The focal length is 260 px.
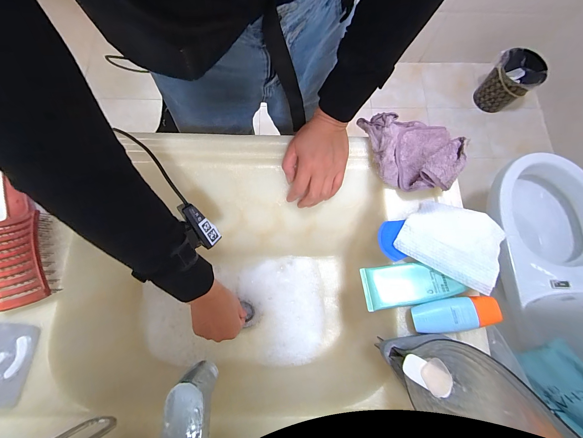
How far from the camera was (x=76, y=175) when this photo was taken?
23.4cm

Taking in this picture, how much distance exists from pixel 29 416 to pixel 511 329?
3.602 feet

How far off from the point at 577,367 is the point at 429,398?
461 mm

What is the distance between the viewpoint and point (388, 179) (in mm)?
398

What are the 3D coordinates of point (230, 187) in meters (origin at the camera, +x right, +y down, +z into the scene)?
(-0.106, -0.054, 0.443)

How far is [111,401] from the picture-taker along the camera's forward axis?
0.372 metres

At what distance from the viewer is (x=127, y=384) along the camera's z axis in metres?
0.399

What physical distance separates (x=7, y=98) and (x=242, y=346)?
0.446m

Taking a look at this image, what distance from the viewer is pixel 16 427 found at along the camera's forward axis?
301 mm

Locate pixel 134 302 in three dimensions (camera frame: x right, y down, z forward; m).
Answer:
(-0.279, 0.149, 0.457)

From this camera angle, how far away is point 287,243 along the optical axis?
501 millimetres

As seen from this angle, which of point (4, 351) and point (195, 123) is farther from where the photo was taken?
point (195, 123)

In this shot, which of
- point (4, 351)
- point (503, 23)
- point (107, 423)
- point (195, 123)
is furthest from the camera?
point (503, 23)

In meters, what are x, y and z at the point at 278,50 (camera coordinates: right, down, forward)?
(-0.016, -0.212, 0.324)

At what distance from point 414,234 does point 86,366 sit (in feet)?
1.652

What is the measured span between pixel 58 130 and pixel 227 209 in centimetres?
26.7

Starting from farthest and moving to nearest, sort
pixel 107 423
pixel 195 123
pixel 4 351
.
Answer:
1. pixel 195 123
2. pixel 4 351
3. pixel 107 423

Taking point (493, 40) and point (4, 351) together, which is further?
point (493, 40)

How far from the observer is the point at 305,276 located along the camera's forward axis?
509mm

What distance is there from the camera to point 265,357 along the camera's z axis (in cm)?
46.2

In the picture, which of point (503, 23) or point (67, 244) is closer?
point (67, 244)

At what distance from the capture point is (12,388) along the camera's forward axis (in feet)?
1.057

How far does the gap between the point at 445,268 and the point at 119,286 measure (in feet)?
1.687
